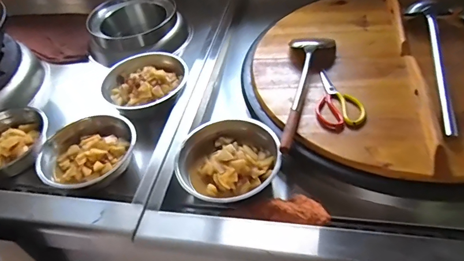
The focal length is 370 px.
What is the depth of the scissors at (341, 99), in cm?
91.5
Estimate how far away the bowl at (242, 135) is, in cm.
85.0
